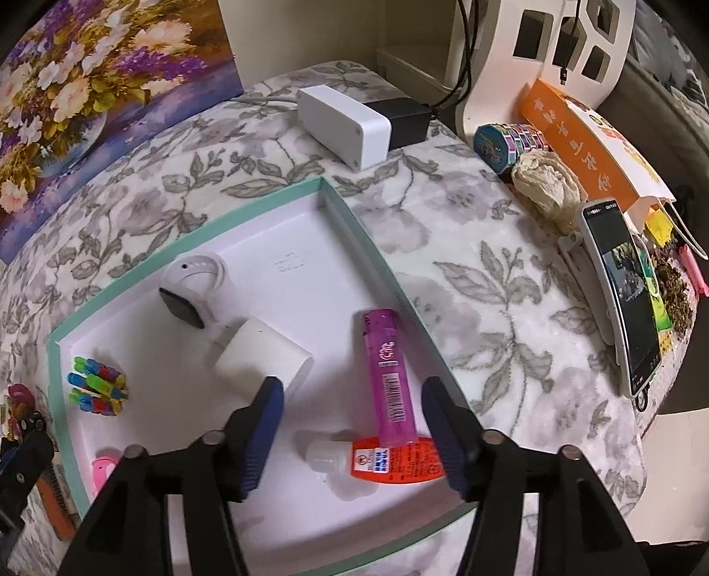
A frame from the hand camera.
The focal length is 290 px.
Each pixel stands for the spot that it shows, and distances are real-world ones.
Question: How distant is point (427, 115) from point (581, 273)?
Answer: Roughly 206 millimetres.

Question: How distant is point (467, 111) from point (467, 432)?
Answer: Roughly 310 millimetres.

Question: How distant is point (494, 335) from point (166, 201)?
Answer: Roughly 314 millimetres.

Question: Could you estimate how far point (494, 335) is from the camera?
Answer: Roughly 175 millimetres.

Question: what is distance of point (427, 115) to the camera
Answer: Roughly 235 millimetres.

Question: Tell me how far into the scene point (166, 201) sits, measured from the camera.
Answer: Roughly 234 millimetres.

